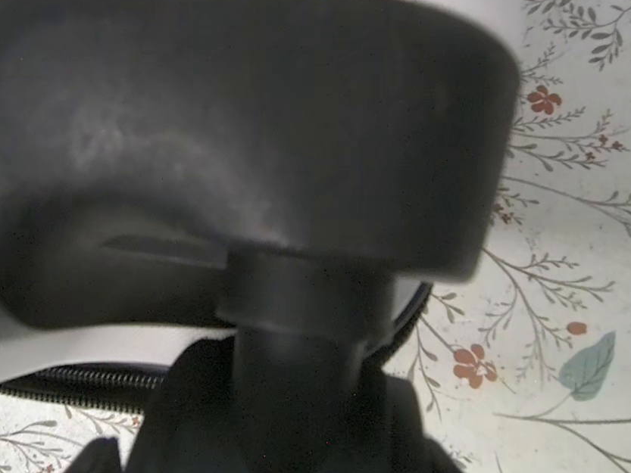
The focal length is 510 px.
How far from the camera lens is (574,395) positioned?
9.91 inches

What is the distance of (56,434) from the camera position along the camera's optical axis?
0.841 feet

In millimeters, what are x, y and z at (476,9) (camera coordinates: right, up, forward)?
(18, 25, 59)

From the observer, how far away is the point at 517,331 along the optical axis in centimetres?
25.4

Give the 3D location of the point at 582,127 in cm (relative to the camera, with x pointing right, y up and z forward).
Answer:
(12.9, 5.2, 26.1)

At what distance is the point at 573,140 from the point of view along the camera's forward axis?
261 mm

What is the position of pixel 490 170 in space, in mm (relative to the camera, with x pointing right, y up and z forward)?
(20, 8, 62)

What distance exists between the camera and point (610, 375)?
0.826ft

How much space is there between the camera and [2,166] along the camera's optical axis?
0.183 feet

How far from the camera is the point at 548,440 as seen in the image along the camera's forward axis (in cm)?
25.1

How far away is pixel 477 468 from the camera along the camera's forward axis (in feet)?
0.822

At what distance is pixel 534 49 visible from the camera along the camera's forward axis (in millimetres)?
265
